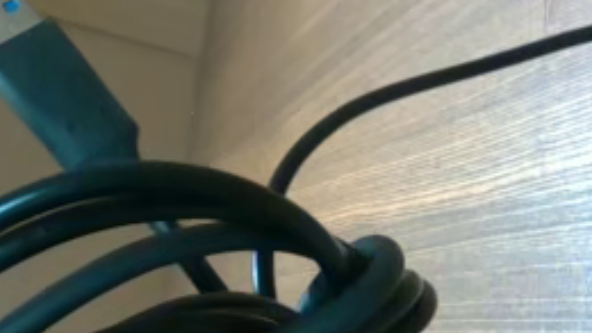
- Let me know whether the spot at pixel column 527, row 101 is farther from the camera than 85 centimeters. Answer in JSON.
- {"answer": false}
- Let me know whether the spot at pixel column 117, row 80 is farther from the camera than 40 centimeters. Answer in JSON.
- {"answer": true}
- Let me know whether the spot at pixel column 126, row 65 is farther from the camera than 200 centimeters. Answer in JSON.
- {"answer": false}
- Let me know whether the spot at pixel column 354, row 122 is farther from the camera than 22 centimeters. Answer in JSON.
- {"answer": true}
